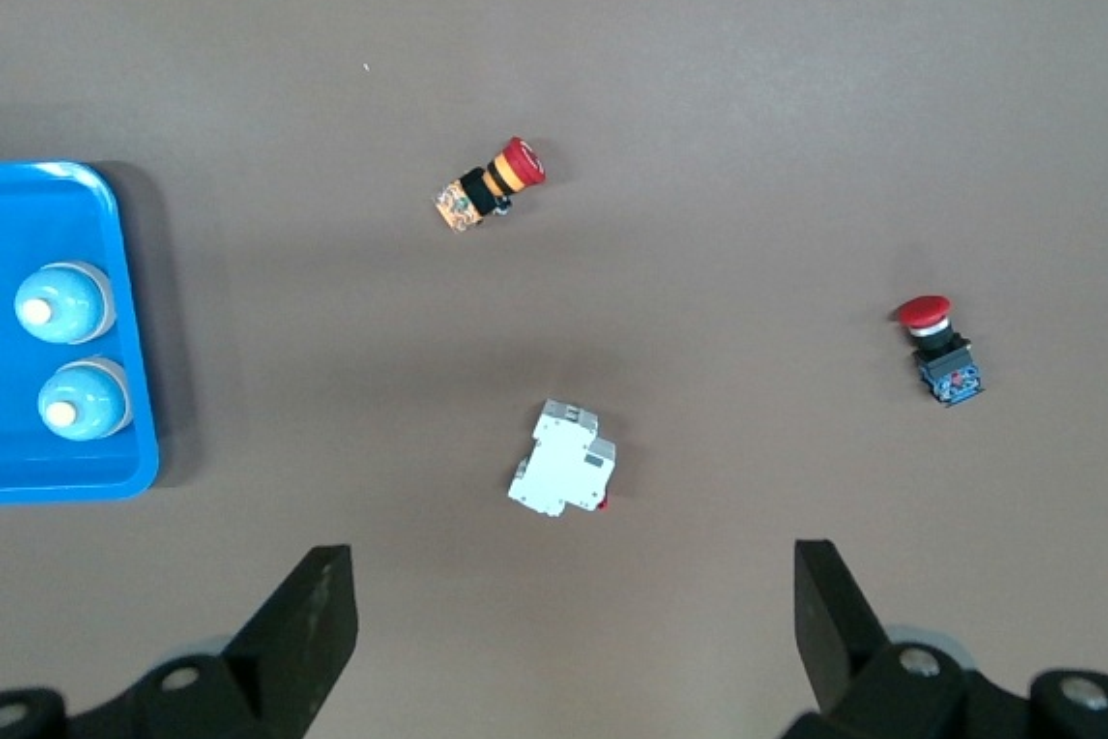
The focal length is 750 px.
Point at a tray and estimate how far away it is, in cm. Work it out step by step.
Pixel: (58, 207)
Edge pixels: (79, 165), (79, 500)
Size in the image = 500 − 165 = 335 px
Actual size ≈ 26.4 cm
Depth = focal length × actual size ÷ size in the image = 750 × 26.4 ÷ 335 = 59.1 cm
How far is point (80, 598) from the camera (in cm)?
63.6
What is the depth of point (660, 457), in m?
0.599
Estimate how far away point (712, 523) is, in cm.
60.8
